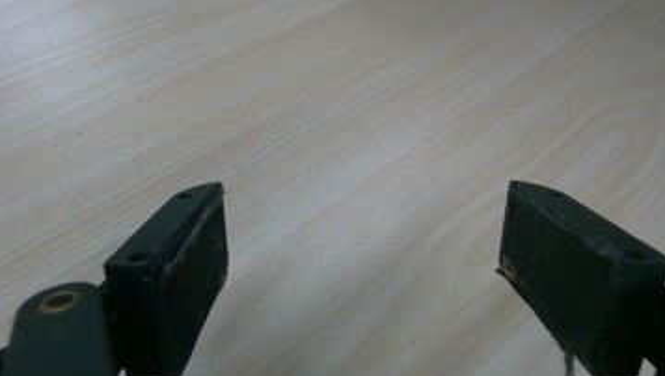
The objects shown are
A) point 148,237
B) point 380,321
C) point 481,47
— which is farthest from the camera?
point 481,47

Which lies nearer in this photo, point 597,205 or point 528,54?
point 597,205

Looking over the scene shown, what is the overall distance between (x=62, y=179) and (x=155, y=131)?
33 mm

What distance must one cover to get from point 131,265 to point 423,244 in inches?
3.74

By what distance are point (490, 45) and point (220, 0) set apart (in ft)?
0.42

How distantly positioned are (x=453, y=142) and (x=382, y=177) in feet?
0.11

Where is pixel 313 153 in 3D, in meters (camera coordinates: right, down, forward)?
(-0.007, -0.013, 0.148)

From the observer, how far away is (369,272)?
12.8 centimetres

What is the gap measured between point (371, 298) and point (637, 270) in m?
0.07

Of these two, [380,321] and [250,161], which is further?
[250,161]

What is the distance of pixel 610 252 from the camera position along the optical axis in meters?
0.07

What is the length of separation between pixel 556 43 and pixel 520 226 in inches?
5.92

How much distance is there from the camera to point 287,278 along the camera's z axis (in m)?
0.12

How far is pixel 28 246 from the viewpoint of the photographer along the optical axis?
120 mm

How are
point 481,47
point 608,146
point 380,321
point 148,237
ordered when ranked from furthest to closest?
point 481,47 → point 608,146 → point 380,321 → point 148,237

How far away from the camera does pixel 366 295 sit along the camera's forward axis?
0.12 meters

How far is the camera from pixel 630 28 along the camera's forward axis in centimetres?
21.0

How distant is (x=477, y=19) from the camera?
200 mm

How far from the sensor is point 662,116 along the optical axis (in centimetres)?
17.9

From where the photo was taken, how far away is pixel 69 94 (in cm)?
15.0

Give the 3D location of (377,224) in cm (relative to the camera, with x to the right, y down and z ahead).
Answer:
(1.5, 1.2, 13.7)

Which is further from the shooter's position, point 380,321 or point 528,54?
point 528,54

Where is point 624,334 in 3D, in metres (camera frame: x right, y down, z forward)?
(0.048, 0.024, 0.066)
